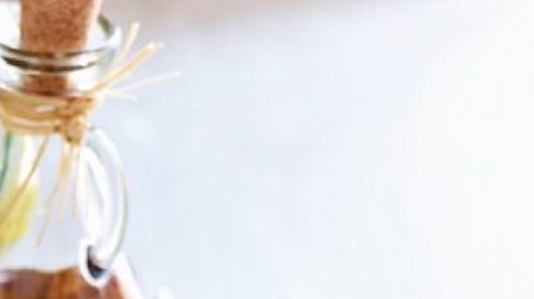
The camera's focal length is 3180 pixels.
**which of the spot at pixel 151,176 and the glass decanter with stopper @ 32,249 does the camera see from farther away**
The spot at pixel 151,176, it's more distant.

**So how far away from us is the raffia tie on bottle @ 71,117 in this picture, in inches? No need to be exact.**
Its depth is about 41 inches.

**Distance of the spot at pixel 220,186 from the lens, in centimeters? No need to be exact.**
Around 141 centimeters.

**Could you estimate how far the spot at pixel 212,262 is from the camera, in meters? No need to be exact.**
Approximately 1.34 meters.

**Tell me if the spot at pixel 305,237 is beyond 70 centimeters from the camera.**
yep

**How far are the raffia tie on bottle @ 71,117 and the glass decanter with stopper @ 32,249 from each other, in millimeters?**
Around 52 millimeters, point to point.

